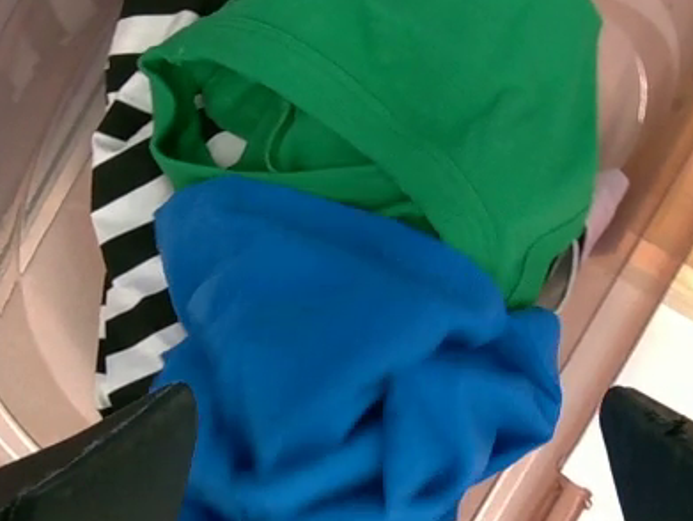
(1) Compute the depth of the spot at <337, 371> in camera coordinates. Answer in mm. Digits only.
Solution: 266
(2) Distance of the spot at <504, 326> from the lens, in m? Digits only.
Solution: 0.303
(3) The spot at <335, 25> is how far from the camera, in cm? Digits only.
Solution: 30.3
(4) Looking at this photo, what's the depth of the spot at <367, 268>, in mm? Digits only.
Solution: 293
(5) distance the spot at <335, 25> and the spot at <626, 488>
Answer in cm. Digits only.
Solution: 23.5
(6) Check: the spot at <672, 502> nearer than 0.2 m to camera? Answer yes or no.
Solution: yes
